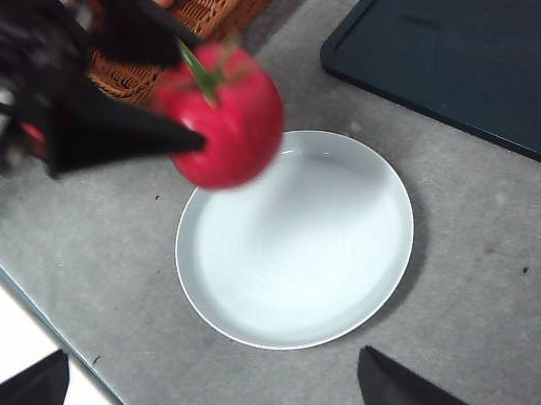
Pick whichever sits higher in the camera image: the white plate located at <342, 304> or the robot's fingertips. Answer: The white plate located at <342, 304> is higher in the camera image.
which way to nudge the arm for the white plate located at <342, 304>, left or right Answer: With the gripper as reference, the white plate located at <342, 304> sits to the right.
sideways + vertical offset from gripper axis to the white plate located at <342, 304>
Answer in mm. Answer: The in-plane displacement from the gripper axis to the white plate located at <342, 304> amounts to 93 mm right and 90 mm down.
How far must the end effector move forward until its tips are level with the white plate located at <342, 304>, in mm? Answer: In the gripper's forward direction, the gap from the tips to the white plate located at <342, 304> measures 203 mm.
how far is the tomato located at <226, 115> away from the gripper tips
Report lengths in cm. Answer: The tomato located at <226, 115> lies roughly 14.5 cm from the fingertips.
